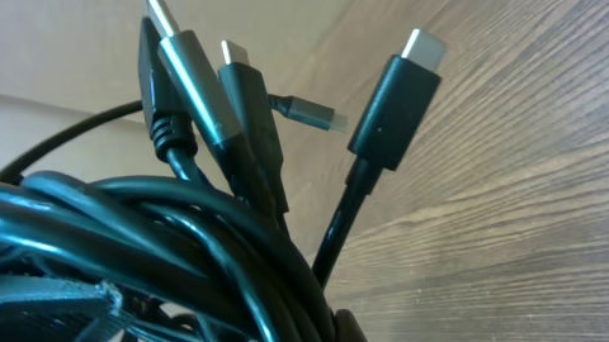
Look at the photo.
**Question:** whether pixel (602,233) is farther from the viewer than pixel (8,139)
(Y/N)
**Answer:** N

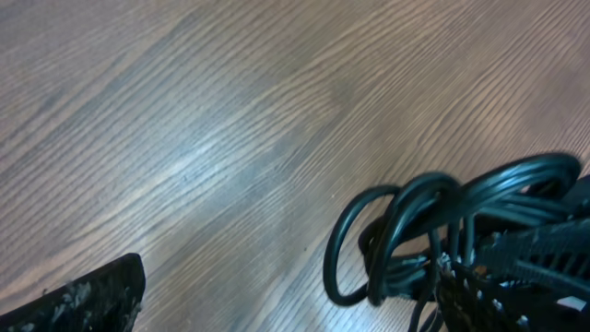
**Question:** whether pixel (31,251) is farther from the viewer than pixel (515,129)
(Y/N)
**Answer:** N

